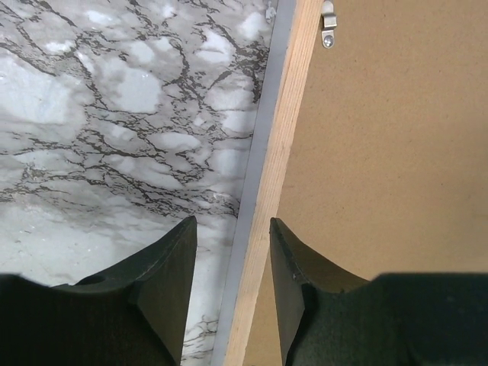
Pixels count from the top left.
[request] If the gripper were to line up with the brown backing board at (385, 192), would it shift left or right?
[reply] Right.
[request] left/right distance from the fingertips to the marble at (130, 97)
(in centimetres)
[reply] 5.0 cm to the left.
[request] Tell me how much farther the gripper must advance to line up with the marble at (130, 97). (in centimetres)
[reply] About 4.5 cm.
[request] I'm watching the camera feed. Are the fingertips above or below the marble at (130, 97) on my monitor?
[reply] Below.
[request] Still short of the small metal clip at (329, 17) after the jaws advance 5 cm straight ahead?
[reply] Yep.
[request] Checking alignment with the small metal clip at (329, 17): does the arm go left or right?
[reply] Right.
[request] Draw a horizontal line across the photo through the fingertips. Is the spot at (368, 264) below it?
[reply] Yep.
